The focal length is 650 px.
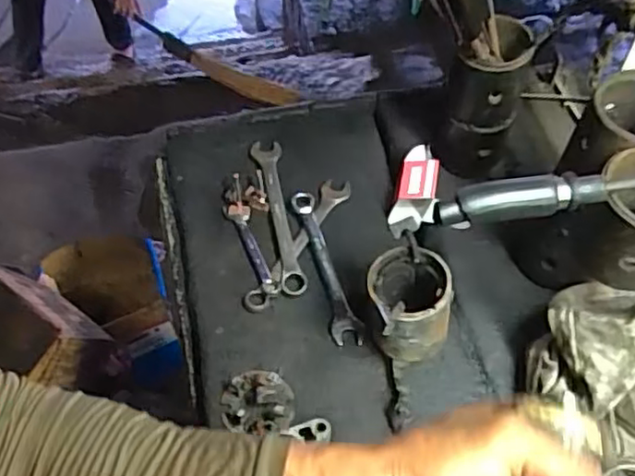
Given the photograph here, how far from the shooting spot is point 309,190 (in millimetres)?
829

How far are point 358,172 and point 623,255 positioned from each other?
397mm

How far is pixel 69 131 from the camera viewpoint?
2.37 metres

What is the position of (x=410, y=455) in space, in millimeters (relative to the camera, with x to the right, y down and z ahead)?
(43, 100, 296)

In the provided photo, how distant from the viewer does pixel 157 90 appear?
2.63 m

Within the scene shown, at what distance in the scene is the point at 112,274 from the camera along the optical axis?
1.73 m

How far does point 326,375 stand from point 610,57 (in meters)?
0.44

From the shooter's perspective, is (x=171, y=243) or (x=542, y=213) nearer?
(x=542, y=213)

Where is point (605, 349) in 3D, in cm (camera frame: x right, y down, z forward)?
(24.4, 9.5, 55.5)

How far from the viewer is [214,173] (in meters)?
0.83

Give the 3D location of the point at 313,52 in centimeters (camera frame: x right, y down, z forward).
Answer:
(-1.9, -77.3, 275.7)

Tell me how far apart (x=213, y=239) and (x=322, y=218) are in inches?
5.22

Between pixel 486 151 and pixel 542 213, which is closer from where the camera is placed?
pixel 542 213

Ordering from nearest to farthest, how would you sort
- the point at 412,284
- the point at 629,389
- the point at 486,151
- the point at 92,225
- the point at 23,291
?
1. the point at 629,389
2. the point at 412,284
3. the point at 486,151
4. the point at 23,291
5. the point at 92,225

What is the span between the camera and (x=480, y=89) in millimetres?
700

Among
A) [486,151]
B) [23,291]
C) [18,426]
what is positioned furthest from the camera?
[23,291]

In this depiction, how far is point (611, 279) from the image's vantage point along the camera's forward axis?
0.54 m

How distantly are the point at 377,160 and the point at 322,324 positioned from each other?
0.25 meters

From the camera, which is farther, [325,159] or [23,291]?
[23,291]

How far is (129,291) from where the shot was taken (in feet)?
5.73

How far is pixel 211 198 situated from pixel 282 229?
10.4cm

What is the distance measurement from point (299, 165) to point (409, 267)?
27.6 cm

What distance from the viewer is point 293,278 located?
0.72 metres
